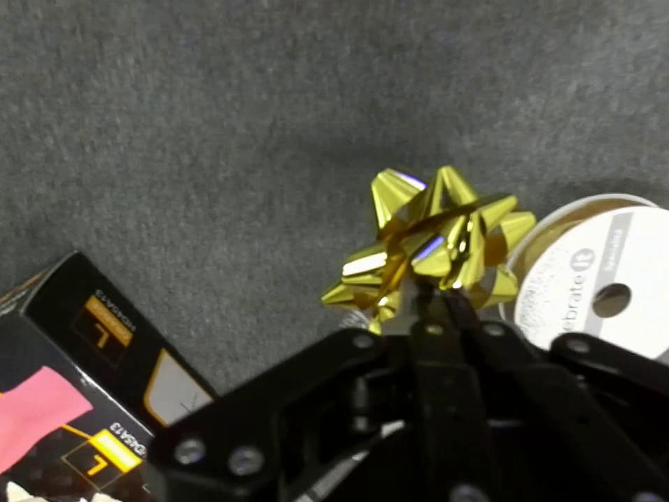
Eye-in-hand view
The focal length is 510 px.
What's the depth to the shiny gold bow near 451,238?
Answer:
6.0 in.
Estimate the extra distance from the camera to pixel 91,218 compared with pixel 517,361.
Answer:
4.8 in.
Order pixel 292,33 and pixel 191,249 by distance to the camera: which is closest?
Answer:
Pixel 292,33.
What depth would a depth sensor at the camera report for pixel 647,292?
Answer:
9.8 in.
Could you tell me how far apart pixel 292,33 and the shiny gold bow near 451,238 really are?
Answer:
4.4 in.
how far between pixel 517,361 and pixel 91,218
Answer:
7.7 in.
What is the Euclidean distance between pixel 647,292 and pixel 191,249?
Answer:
8.8 in.
